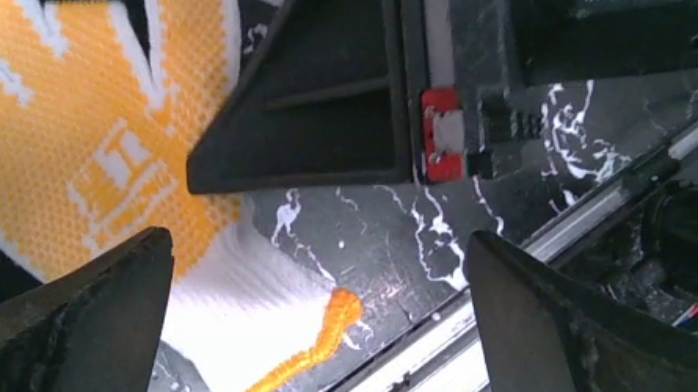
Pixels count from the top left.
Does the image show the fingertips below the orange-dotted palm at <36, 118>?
Yes.
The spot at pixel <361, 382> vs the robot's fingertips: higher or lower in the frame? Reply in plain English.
In the frame, the spot at pixel <361, 382> appears lower than the robot's fingertips.
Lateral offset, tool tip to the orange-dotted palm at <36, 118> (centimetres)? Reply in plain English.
In the left-right direction, the orange-dotted palm at <36, 118> is displaced from the claw by 11.2 centimetres left.
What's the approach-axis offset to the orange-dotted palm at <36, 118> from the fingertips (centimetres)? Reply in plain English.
Only counting the approach direction, the orange-dotted palm at <36, 118> is forward of the fingertip plane by 8.7 centimetres.
